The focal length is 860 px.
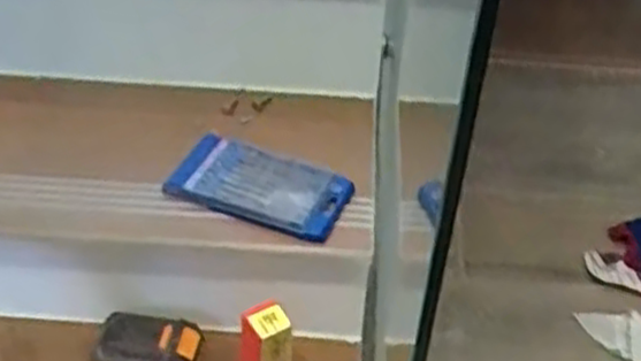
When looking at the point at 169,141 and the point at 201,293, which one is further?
the point at 169,141

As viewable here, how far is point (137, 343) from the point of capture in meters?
0.949

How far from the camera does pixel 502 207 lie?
1601 millimetres

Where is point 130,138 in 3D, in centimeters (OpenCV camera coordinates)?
(-23.7, -5.3, 107.9)

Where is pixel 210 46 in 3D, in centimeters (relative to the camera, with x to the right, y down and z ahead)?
(-15.0, -18.2, 117.0)

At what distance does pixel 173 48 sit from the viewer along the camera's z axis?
1171 millimetres

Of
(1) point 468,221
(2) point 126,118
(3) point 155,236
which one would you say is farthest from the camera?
(1) point 468,221

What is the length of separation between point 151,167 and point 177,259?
22.0cm

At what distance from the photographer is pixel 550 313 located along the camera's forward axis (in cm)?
136.8

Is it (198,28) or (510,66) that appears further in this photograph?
(510,66)

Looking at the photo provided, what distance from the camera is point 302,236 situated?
896 mm

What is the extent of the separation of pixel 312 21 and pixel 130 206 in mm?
404

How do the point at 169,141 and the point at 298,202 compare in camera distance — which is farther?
the point at 169,141

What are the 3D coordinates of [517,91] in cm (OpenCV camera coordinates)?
(42.6, -19.3, 184.5)

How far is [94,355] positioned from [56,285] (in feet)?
0.291

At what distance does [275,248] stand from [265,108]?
0.745ft

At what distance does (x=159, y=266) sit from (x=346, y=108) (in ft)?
1.057

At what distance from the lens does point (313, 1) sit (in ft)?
3.770

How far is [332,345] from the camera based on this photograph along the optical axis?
39.91 inches

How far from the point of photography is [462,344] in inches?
53.63

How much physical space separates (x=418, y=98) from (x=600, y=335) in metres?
0.499

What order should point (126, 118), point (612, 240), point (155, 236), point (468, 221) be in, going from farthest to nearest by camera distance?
point (468, 221) → point (612, 240) → point (126, 118) → point (155, 236)

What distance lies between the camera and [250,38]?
118.3 centimetres
